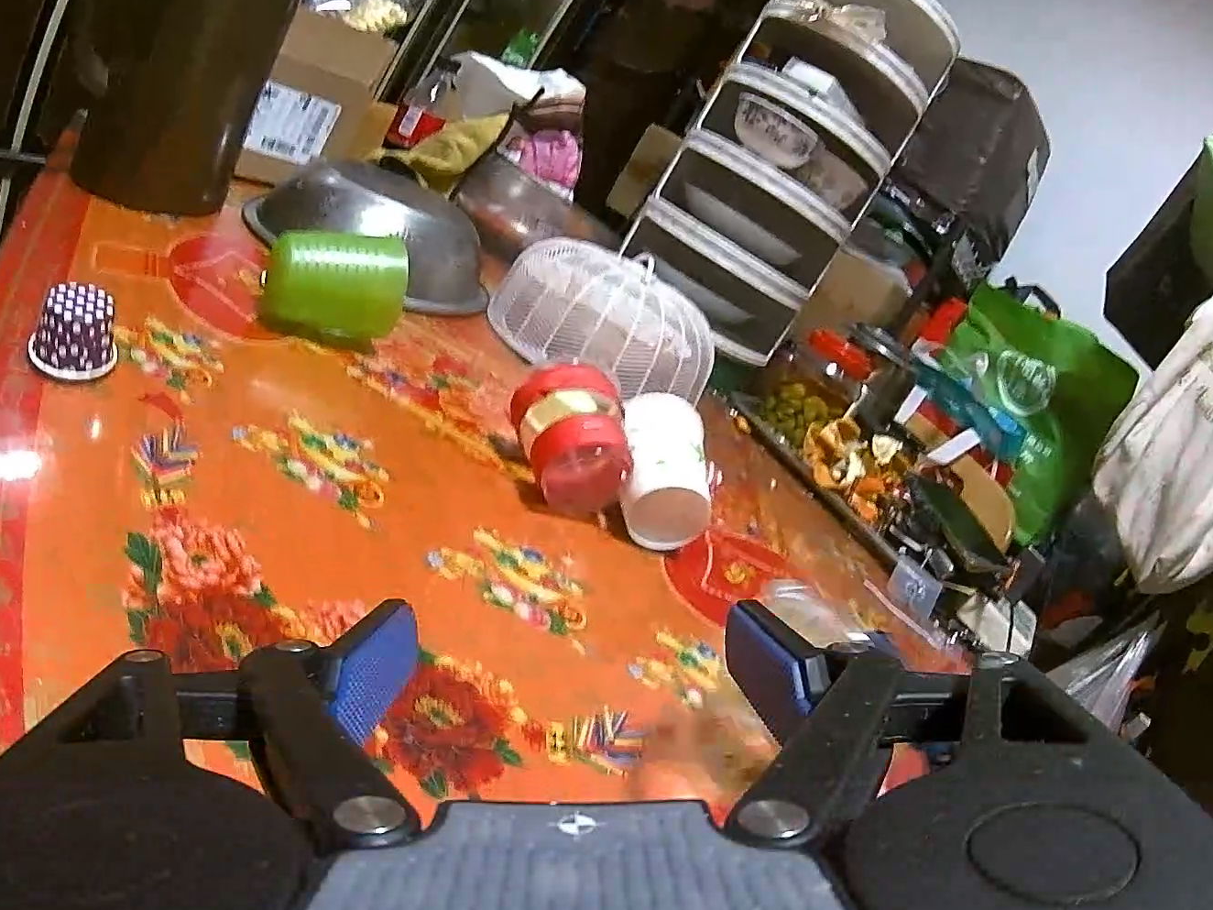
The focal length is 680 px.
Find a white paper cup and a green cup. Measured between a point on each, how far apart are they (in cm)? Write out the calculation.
White paper cup: pixel (662, 486), depth: about 38.4 cm
Green cup: pixel (337, 284), depth: about 39.2 cm
Difference in the image plane: about 22.9 cm
Depth difference = 39.2 - 38.4 = 0.8 cm
Total distance = sqrt(difference in the image plane^2 + depth difference^2) = sqrt(22.9^2 + 0.8^2) = 22.9 cm
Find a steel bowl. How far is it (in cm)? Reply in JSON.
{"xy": [437, 244], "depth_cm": 56.0}
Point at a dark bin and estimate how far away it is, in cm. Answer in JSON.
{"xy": [181, 55], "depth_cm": 39.2}
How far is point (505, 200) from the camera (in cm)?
78.8
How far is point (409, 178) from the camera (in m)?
0.655
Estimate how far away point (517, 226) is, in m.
0.808
